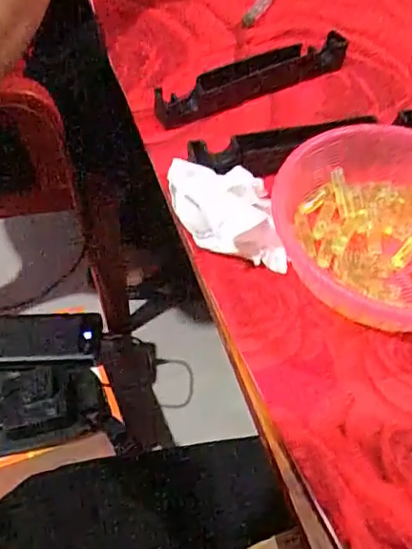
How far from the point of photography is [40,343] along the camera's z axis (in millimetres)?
744

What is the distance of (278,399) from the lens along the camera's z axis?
0.356 metres

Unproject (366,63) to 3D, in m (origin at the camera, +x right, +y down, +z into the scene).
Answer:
(0.154, -0.202, 0.547)

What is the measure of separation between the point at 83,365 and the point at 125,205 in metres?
0.231

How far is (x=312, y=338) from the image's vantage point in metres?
0.380

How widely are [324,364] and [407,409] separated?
56 mm

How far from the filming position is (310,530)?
0.321m

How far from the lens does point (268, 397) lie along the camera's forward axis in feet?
1.171

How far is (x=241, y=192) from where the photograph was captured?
39.3 centimetres

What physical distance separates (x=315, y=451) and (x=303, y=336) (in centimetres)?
7.4

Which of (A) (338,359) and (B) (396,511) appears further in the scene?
(A) (338,359)

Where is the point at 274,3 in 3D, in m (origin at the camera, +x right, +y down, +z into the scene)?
(0.074, -0.293, 0.616)

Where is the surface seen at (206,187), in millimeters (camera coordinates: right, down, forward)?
(0, -59, 390)

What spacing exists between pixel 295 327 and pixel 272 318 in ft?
0.053

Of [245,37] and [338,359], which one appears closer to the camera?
[338,359]

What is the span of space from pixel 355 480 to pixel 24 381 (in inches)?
19.61

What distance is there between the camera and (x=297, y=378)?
364mm

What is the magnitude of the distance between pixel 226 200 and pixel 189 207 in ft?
0.087

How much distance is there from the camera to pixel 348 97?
544 millimetres

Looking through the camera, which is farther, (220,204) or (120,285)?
(120,285)

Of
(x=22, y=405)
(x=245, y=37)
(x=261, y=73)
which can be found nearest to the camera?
(x=261, y=73)

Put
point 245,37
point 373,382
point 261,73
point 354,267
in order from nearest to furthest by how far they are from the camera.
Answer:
point 373,382 < point 354,267 < point 261,73 < point 245,37

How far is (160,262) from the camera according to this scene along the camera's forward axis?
0.909 m
